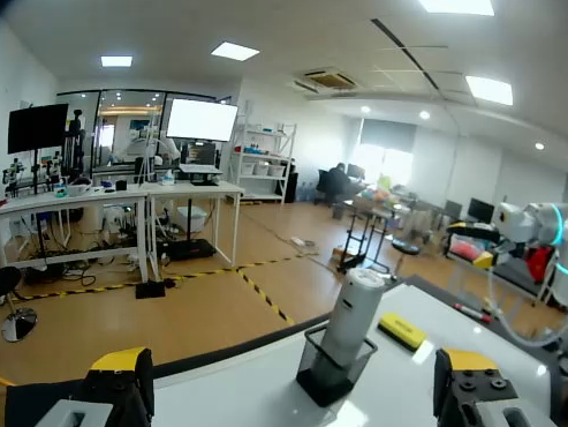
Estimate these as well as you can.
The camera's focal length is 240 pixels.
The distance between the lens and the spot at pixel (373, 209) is 2120 mm.
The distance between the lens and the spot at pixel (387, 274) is 2649 mm.
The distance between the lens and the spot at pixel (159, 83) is 4448 mm.
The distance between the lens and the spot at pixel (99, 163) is 4361 mm.
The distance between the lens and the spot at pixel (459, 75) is 2061 mm.
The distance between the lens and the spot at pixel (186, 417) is 211 mm.
